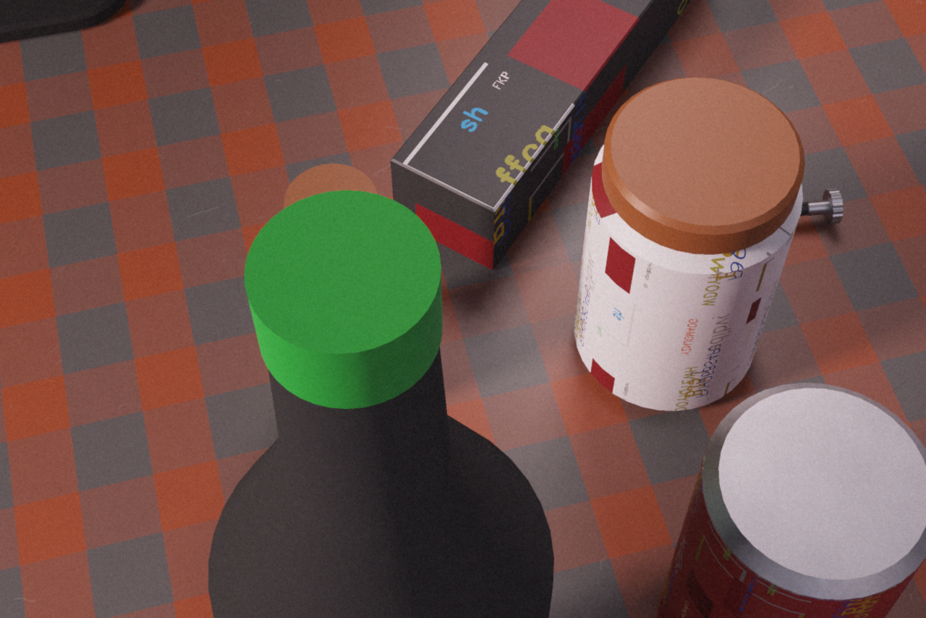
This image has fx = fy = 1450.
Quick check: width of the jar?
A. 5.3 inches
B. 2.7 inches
B.
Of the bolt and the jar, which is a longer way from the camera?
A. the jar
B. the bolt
B.
